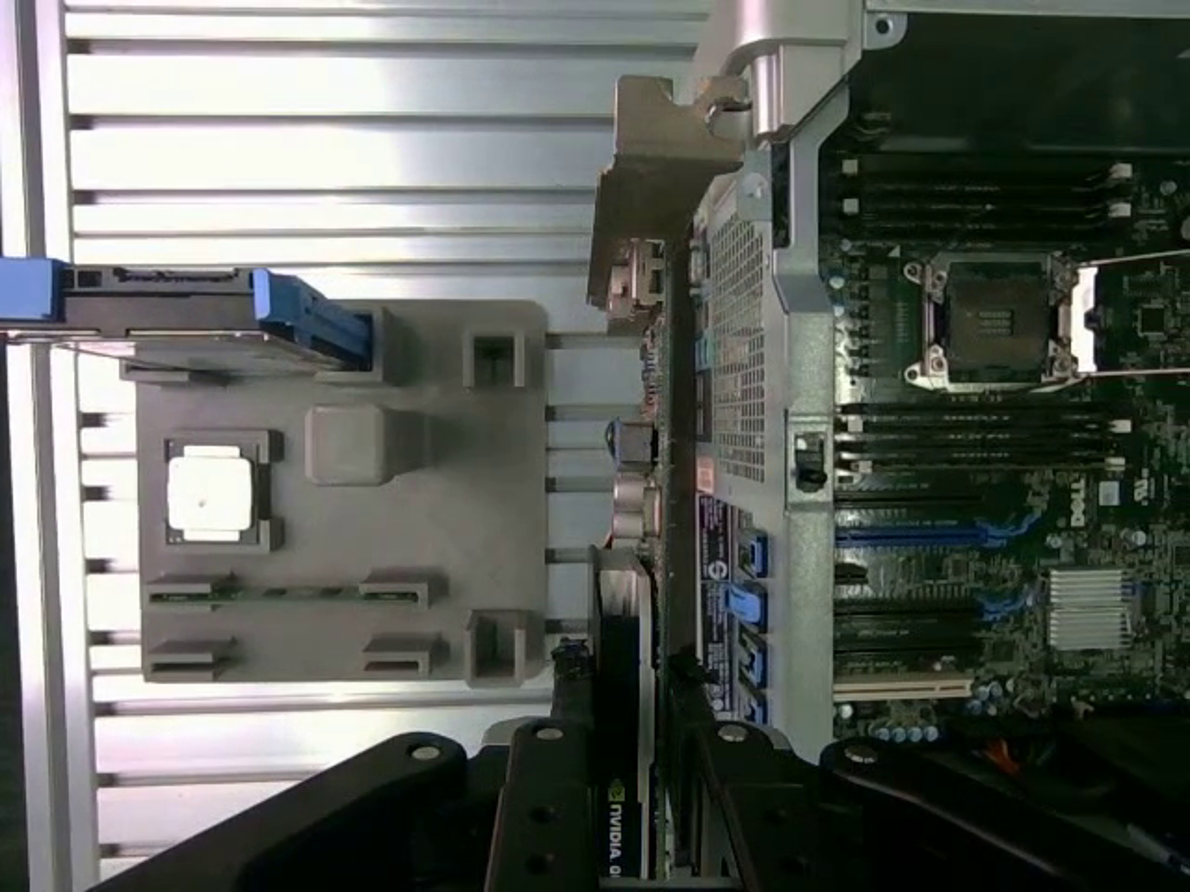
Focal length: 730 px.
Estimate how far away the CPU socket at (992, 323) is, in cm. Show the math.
True size ~ 8.1 cm
Endpoints: (923, 323), (1070, 323)
Apparent size = 1070 - 923 = 147 px
Depth = focal length * true size / apparent size = 730 * 8.1 / 147 = 40.2 cm
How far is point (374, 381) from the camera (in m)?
0.363
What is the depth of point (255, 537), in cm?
38.2
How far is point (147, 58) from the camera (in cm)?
39.2
